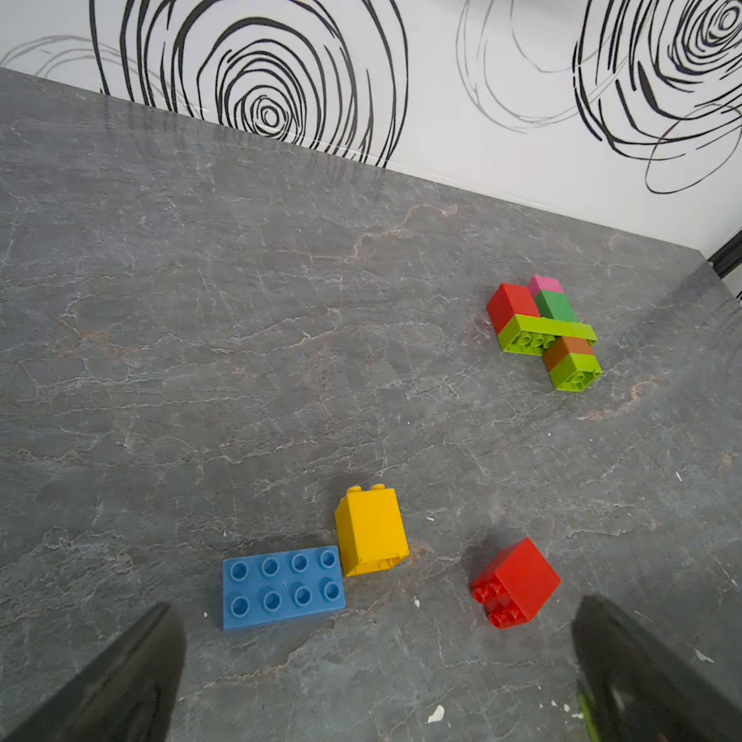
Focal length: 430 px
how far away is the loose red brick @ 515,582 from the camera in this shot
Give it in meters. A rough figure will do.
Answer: Estimated at 0.26 meters.
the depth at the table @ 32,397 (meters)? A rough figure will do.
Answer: 0.26 meters, roughly.
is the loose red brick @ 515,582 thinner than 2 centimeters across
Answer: No
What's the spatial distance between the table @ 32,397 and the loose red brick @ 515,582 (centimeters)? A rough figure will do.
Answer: I'd say 31 centimeters.
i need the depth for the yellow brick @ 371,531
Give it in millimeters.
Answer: About 250 millimeters from the camera.
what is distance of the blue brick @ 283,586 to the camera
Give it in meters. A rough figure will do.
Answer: Approximately 0.23 meters.
